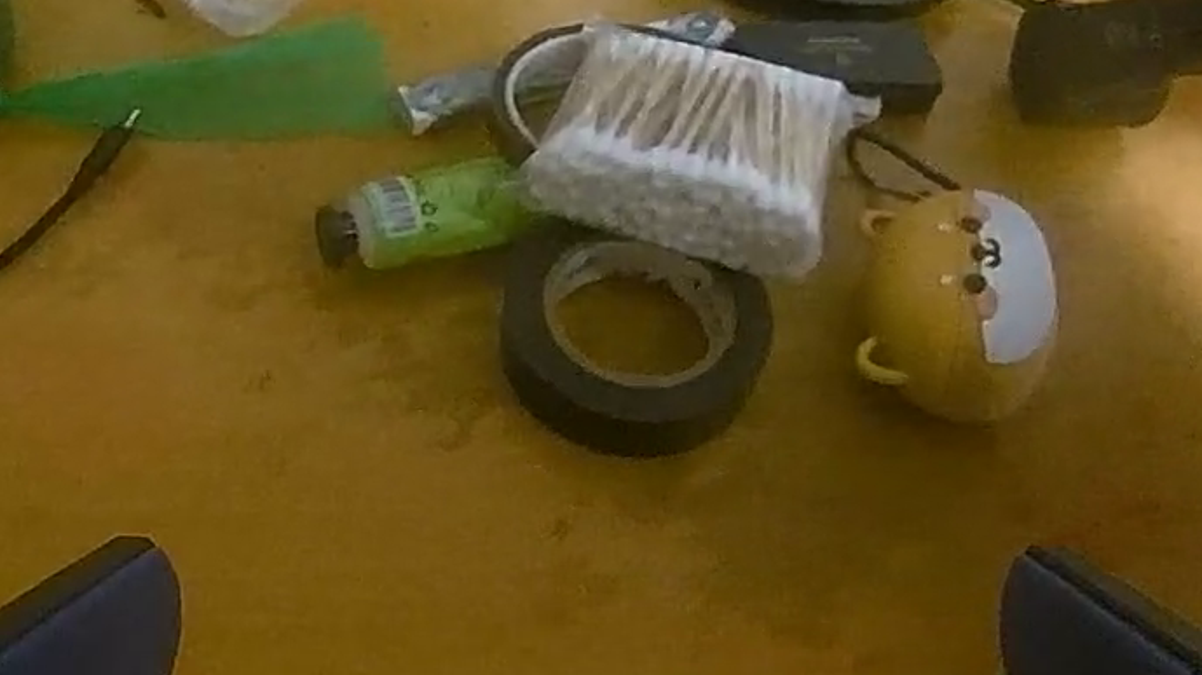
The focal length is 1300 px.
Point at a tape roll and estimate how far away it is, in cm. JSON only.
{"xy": [607, 412], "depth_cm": 30.3}
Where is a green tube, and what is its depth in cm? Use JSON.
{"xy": [463, 206], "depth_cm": 33.2}
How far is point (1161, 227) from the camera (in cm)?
38.8
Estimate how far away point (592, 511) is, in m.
0.303
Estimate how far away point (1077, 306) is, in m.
0.363
